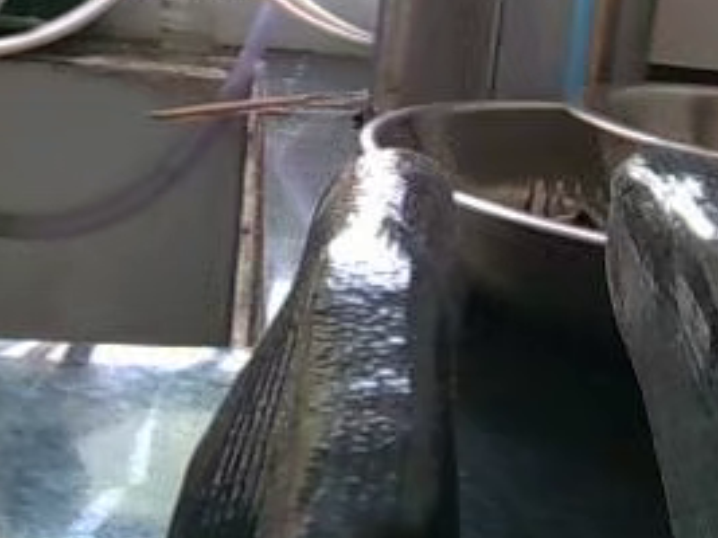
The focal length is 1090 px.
Query: Which one's further back, the spot at pixel (122, 270) or the spot at pixel (227, 445)?
Result: spot at pixel (122, 270)
Query: Not the pixel distance, the real one: how far is the spot at pixel (431, 313) from the spot at pixel (73, 386), in metres? Digits only.
Result: 0.144
Query: What's the distance from my viewpoint to the spot at pixel (305, 283), in metres? Digits only.
Result: 0.076
Query: Find the difference in distance from the camera, the spot at pixel (73, 386) versus the spot at pixel (402, 197). (in metres) Digits only.
Result: 0.116
Query: How much distance separates the camera from the spot at pixel (638, 318), in metres? Digits only.
Result: 0.090
Query: How far does the spot at pixel (431, 313) lie from the point of view of this shot, in metres? Digits only.
Result: 0.072
Query: Give an estimate of the distance between the spot at pixel (122, 270) and the spot at pixel (638, 318). (in metres) Digits only.
Result: 0.562
